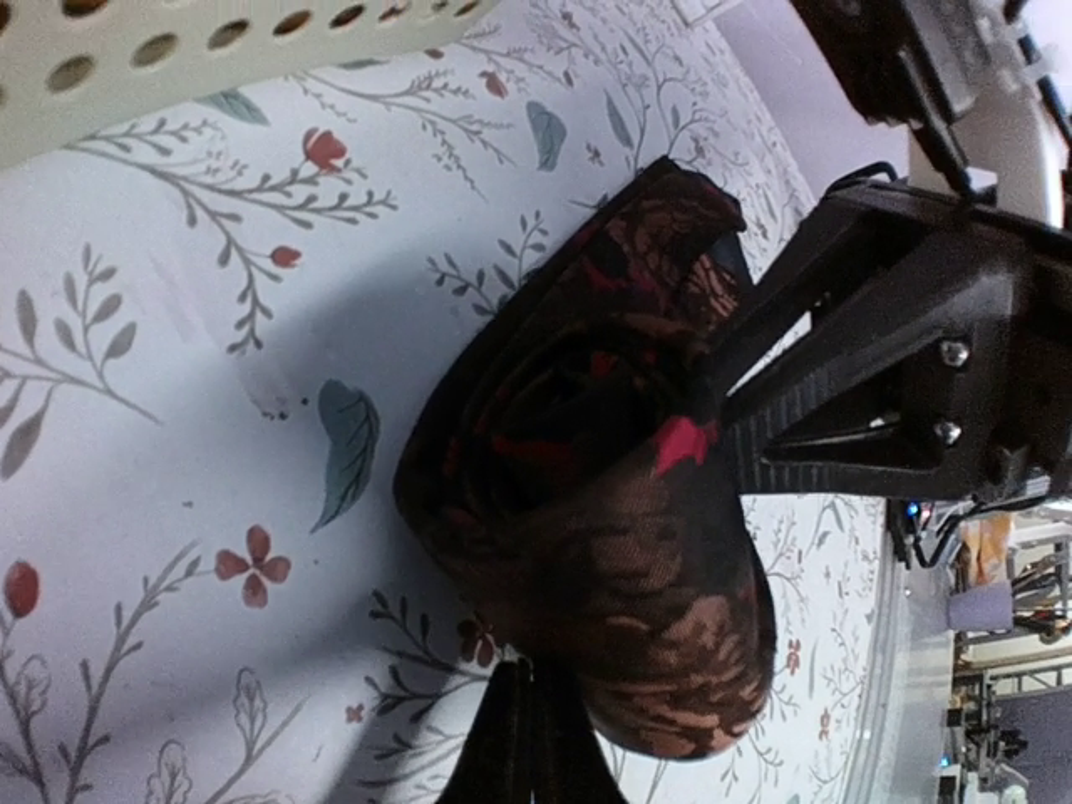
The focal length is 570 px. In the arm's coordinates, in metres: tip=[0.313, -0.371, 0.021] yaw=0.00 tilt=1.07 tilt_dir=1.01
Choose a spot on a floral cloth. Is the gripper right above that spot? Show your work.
Floral cloth: at (252, 272)
Going straight down, the gripper lands at: (532, 683)
Error right in the picture ≈ -0.056 m
Error up in the picture ≈ 0.070 m
Picture right, in the arm's axes = (cos(yaw), sin(yaw)) = (cos(0.00), sin(0.00)) = (1.000, 0.000)
Picture up, in the arm's axes = (-sin(yaw), cos(yaw)) = (0.000, 1.000)
Move = error right × picture right + error up × picture up = -0.056 × (1.000, 0.000) + 0.070 × (0.000, 1.000) = (-0.056, 0.070) m
Target = tip + move = (0.313, -0.371) + (-0.056, 0.070) = (0.257, -0.301) m
Length of the move = √((-0.056)² + 0.070²) = 0.090 m
Lined up (within 0.02 m)? 0.090 ≥ 0.02, so no
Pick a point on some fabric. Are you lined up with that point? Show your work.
Fabric: at (590, 501)
Going straight down, the gripper lands at: (532, 683)
Error right in the picture ≈ -0.019 m (measured in the arm's xy plane; from this camera angle, the point appears right of the landing spot)
Error up in the picture ≈ 0.027 m
Picture right, in the arm's axes = (cos(yaw), sin(yaw)) = (cos(0.00), sin(0.00)) = (1.000, 0.000)
Picture up, in the arm's axes = (-sin(yaw), cos(yaw)) = (0.000, 1.000)
Move = error right × picture right + error up × picture up = -0.019 × (1.000, 0.000) + 0.027 × (0.000, 1.000) = (-0.019, 0.027) m
Target = tip + move = (0.313, -0.371) + (-0.019, 0.027) = (0.294, -0.344) m
Length of the move = √((-0.019)² + 0.027²) = 0.033 m
Lined up (within 0.02 m)? 0.033 ≥ 0.02, so no
